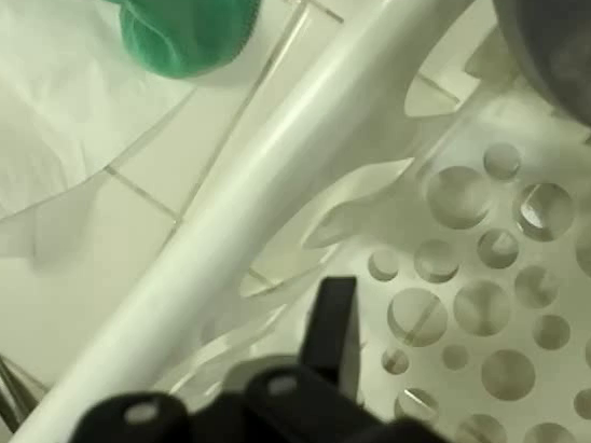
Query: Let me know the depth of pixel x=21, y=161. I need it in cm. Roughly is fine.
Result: It's about 36 centimetres away.
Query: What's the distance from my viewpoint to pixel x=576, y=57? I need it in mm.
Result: The camera is 178 millimetres from pixel x=576, y=57.
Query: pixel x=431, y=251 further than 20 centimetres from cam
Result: yep
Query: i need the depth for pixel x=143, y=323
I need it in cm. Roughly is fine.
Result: I'd estimate 24 centimetres.
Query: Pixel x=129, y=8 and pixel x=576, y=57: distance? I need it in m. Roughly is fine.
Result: They're about 0.19 metres apart.
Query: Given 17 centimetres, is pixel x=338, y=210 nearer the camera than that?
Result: nope
